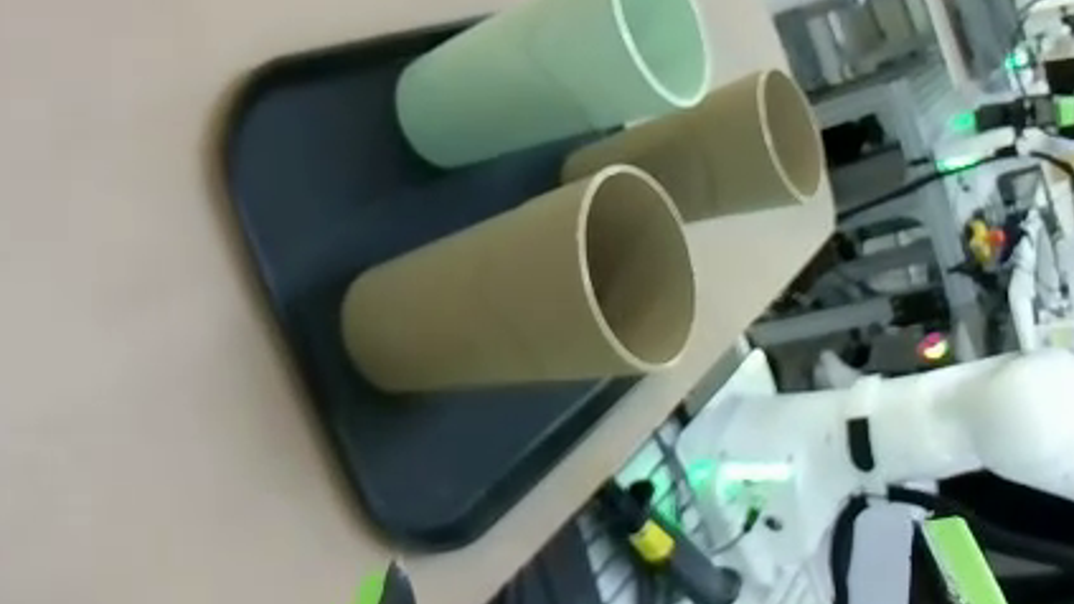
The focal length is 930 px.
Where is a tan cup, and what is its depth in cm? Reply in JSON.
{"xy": [572, 288], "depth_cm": 34.5}
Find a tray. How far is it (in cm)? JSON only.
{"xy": [328, 189], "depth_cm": 45.1}
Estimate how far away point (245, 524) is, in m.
0.367
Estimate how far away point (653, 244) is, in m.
0.415
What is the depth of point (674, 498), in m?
0.897
